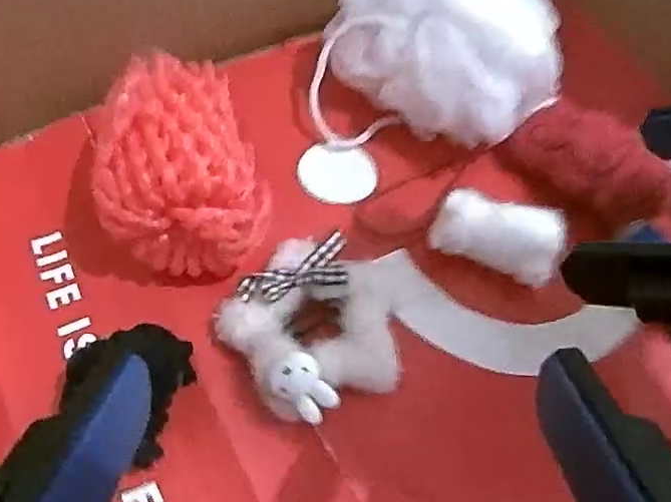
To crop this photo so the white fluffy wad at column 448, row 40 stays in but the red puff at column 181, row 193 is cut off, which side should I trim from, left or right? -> Left.
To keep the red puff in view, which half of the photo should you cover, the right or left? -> Right.
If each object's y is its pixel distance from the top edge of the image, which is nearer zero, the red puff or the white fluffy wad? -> The white fluffy wad.
